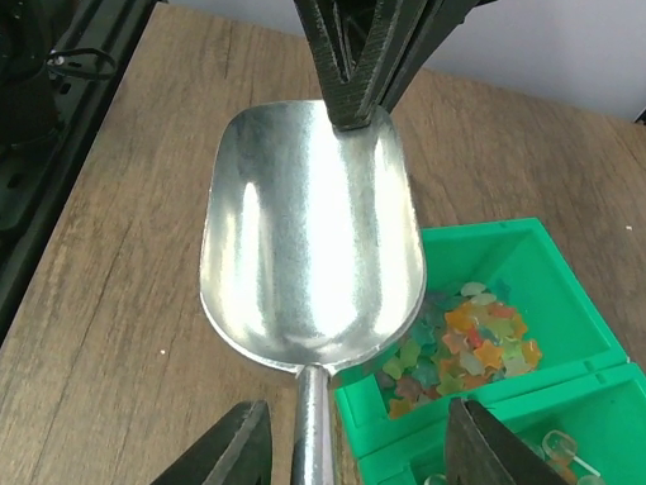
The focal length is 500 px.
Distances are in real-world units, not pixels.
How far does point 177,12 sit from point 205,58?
89mm

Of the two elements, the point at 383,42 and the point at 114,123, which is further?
the point at 114,123

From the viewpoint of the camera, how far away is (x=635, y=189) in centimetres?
57.3

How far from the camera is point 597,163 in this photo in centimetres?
58.7

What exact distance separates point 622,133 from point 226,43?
529mm

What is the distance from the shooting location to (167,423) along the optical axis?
296mm

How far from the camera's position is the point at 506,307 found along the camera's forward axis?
0.385 m

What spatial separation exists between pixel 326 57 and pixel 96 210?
0.853 ft

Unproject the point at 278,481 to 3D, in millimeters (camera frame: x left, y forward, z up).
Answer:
(26, 289, -141)

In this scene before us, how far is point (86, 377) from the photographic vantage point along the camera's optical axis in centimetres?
30.2

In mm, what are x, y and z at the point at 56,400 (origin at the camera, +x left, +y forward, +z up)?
(154, 290, -92)

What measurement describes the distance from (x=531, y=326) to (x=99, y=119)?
1.315 feet

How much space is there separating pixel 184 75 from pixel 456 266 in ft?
1.069

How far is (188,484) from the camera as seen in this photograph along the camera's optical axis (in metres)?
0.062

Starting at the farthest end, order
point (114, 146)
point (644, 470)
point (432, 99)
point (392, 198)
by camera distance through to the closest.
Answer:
point (432, 99) > point (114, 146) > point (644, 470) > point (392, 198)

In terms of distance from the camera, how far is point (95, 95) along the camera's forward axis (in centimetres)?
44.7

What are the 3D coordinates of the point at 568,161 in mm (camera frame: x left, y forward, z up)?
(-292, 572, 97)

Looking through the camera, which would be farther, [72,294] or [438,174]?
[438,174]

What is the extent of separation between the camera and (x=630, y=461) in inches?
11.75

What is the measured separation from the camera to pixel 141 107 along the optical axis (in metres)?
0.456

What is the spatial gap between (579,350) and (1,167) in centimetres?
42.9

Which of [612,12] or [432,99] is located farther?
[612,12]

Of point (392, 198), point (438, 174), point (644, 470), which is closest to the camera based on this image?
point (392, 198)
